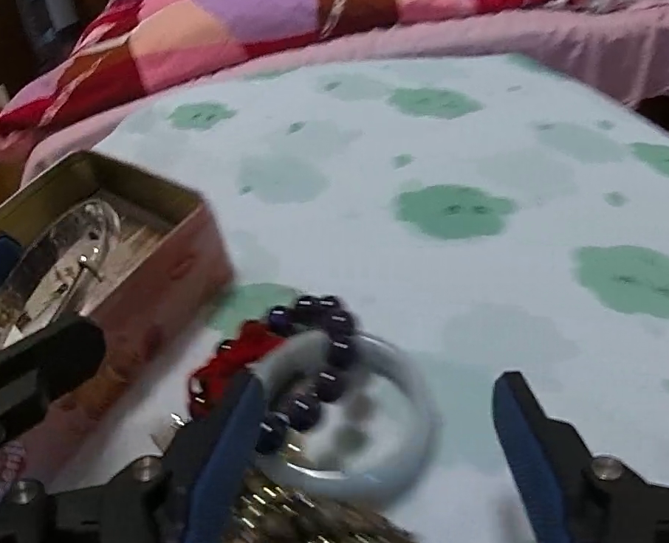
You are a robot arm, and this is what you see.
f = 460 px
Input: Point to the red tassel. (Use "None" if it's out of view.)
Output: (233, 352)
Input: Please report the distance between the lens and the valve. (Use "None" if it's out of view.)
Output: None
Input: I need to know which of pixel (18, 84) and pixel (650, 443) is farther from the camera.
Output: Pixel (18, 84).
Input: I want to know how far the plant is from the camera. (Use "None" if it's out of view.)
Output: None
Input: From the camera, how far is pixel (602, 29)?
Output: Approx. 35.4 inches.
